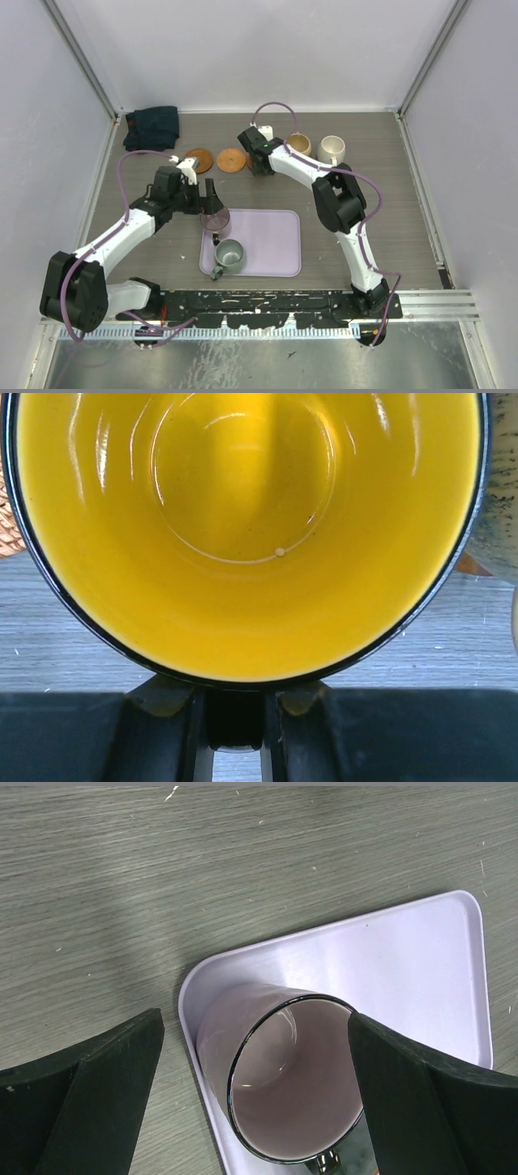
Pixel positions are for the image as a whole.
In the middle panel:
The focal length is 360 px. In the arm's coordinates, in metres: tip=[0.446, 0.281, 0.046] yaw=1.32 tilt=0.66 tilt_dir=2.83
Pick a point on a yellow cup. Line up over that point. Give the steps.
Yellow cup: pixel (243, 507)
Spot straight below the gripper: (236, 635)
Offset right in the image ≈ 0.002 m
Offset up in the image ≈ 0.052 m
Image right, in the arm's axes = (cos(yaw), sin(yaw)) = (cos(1.32), sin(1.32)) = (0.248, 0.969)
Image up, in the arm's axes = (-sin(yaw), cos(yaw)) = (-0.969, 0.248)
Move = offset right × image right + offset up × image up = 0.002 × (0.248, 0.969) + 0.052 × (-0.969, 0.248) = (-0.050, 0.015) m
Goal = tip + move = (0.446, 0.281) + (-0.050, 0.015) = (0.396, 0.296) m
Distance to move = √((-0.050)² + 0.015²) = 0.052 m
Lined up before moving (within 0.02 m)? 0.052 ≥ 0.02, so no
